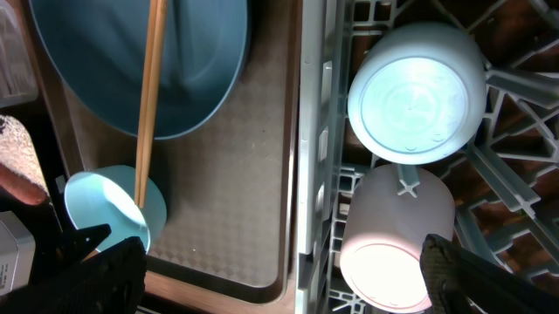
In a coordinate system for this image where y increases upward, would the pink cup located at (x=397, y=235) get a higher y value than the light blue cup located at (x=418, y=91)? no
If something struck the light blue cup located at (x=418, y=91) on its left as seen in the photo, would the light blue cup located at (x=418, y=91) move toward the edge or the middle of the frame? the edge
